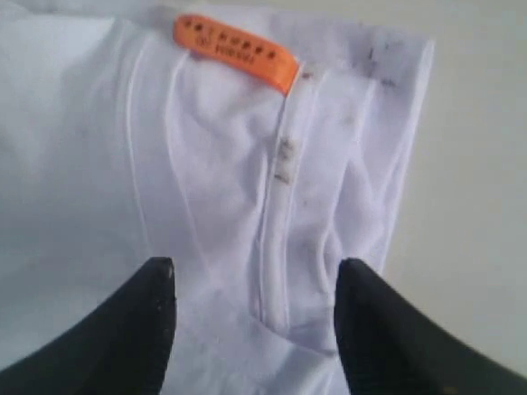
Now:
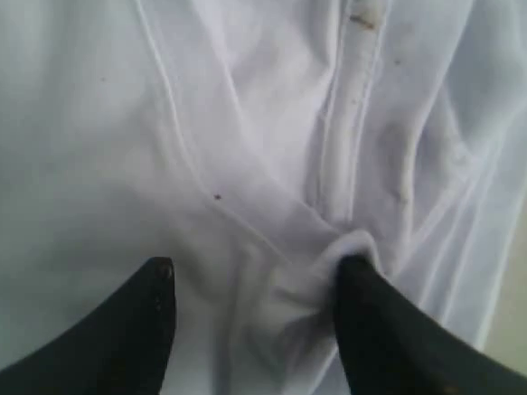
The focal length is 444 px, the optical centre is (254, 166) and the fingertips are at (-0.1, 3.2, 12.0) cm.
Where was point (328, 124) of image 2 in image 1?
[262, 247]
